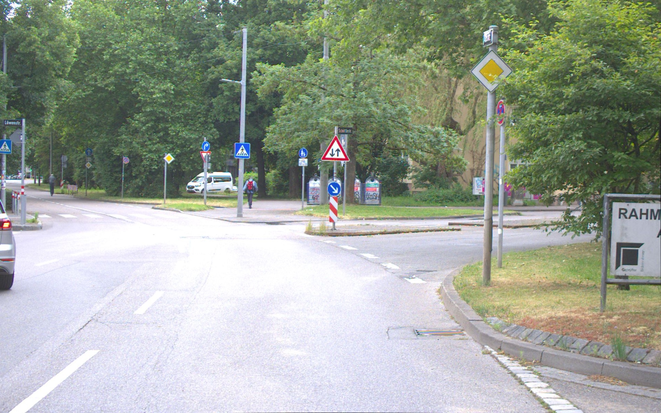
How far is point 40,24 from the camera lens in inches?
1981

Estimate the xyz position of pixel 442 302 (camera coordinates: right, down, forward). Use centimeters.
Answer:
(148, 129, 1531)

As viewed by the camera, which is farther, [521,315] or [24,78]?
[24,78]

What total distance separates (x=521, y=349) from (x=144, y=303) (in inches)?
242

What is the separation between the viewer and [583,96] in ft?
46.8

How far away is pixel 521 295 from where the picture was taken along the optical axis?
47.3 feet

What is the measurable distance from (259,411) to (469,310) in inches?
214

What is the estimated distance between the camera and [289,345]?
11097mm

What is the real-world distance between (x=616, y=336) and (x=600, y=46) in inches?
229

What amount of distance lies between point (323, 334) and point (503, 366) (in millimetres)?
2469

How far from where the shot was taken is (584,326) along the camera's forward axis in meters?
10.6

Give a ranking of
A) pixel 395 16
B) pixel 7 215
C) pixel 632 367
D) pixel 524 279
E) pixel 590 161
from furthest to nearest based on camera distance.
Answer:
1. pixel 395 16
2. pixel 524 279
3. pixel 7 215
4. pixel 590 161
5. pixel 632 367

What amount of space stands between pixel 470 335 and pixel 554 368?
256 cm

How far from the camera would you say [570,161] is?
14.5 metres

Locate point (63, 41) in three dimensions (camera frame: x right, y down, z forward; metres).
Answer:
(-11.20, -6.76, 49.82)

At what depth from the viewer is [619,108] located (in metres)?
14.6

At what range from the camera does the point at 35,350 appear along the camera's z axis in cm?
1063

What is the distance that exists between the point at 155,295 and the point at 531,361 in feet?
24.2

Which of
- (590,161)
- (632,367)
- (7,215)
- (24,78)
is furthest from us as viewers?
(24,78)

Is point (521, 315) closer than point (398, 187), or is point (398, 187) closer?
point (521, 315)

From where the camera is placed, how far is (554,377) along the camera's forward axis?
9167 mm

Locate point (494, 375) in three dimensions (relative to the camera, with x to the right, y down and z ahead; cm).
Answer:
(133, 138, 947)
